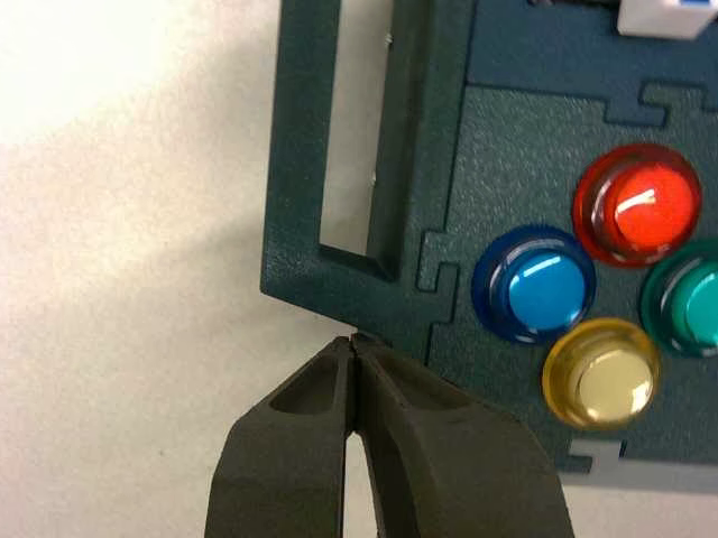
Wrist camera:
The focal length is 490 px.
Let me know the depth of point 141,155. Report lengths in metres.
around 0.179 meters
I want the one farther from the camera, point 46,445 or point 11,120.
point 46,445
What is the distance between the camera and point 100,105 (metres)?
around 0.173 meters
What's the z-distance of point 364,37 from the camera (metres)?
around 0.181 meters
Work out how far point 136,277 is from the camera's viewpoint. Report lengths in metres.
around 0.188 meters
